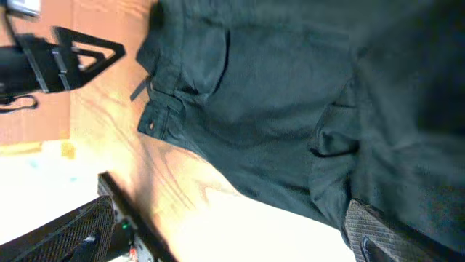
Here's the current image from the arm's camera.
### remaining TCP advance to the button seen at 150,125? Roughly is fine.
24 cm

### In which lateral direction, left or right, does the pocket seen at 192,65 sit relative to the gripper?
Left

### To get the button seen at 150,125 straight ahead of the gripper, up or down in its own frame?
Down

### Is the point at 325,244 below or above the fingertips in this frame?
Below

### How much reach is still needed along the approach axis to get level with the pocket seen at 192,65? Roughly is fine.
25 cm

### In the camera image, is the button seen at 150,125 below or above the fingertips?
Above

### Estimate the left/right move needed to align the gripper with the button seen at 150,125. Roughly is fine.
Left 12 cm

